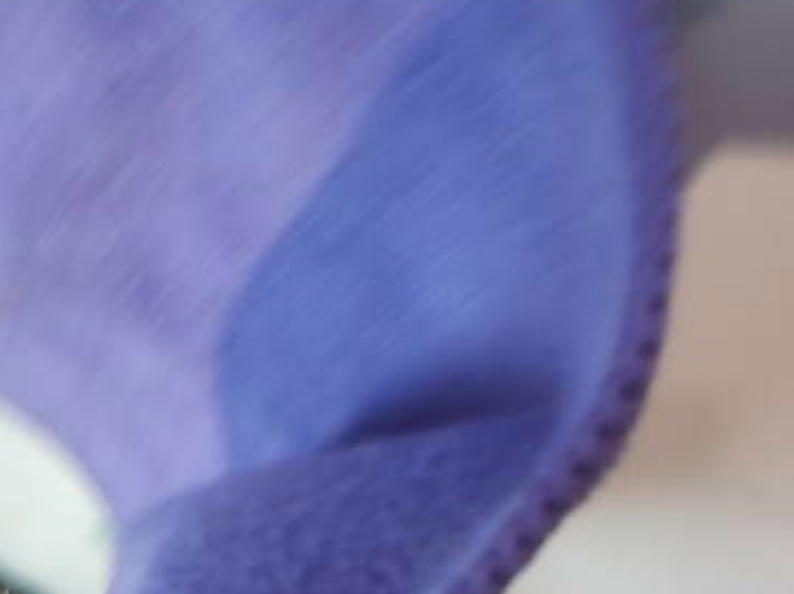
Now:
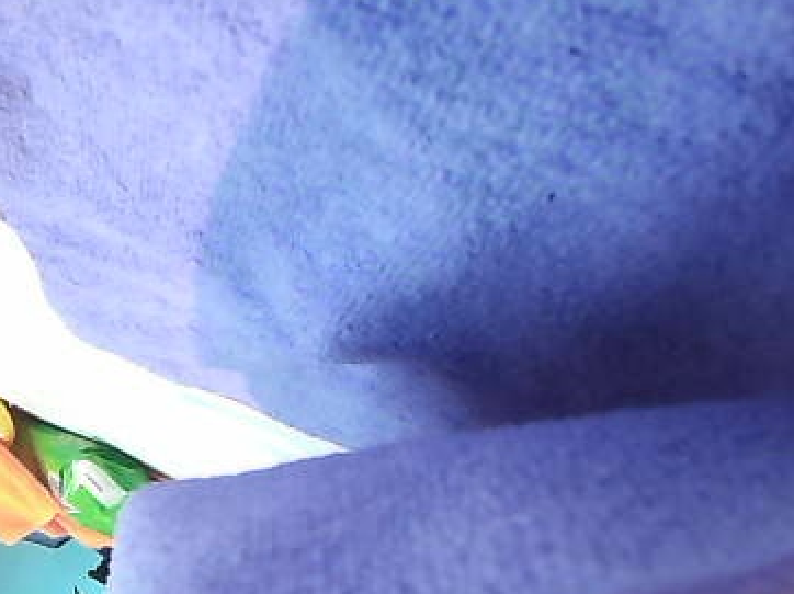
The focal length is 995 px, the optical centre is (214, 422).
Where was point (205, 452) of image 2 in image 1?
out of view
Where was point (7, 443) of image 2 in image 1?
out of view
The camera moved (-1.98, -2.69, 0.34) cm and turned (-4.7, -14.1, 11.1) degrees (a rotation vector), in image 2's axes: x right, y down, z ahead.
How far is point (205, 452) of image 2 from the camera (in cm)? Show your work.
Match in image 1: out of view, so can't triangulate
Estimated depth ≈ 59.4 cm
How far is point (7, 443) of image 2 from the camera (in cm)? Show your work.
Match in image 1: out of view, so can't triangulate
Estimated depth ≈ 86.6 cm
